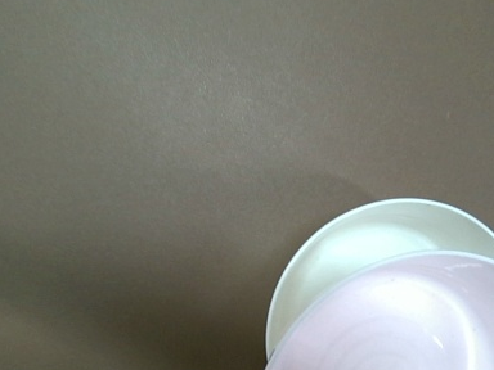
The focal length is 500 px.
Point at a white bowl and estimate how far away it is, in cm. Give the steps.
Location: (390, 228)
Edge pixels: (273, 296), (480, 221)
Size in pixels = sqrt((480 - 273)^2 + (296 - 221)^2) = 220 px
Actual size ≈ 10.9 cm
Distance = focal length * actual size / size in pixels = 500 * 10.9 / 220 = 24.8 cm
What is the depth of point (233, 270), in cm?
24.8
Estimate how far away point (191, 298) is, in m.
0.247
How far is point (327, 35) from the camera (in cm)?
24.0
